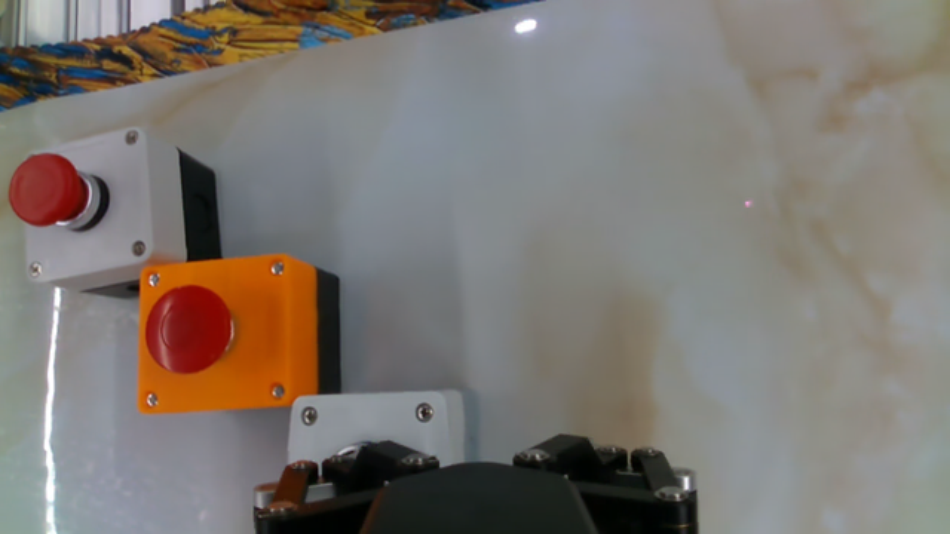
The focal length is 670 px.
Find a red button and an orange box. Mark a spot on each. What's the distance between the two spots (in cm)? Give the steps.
Red button: at (189, 316), depth: about 30.4 cm
Orange box: at (239, 316), depth: about 32.1 cm
Offset across the image: about 1.7 cm
Depth offset = 32.1 - 30.4 = 1.7 cm
Total distance = sqrt(offset across the image^2 + depth offset^2) = sqrt(1.7^2 + 1.7^2) = 2.4 cm
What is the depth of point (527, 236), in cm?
37.0
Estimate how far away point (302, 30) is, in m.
0.414
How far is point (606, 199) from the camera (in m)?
0.365
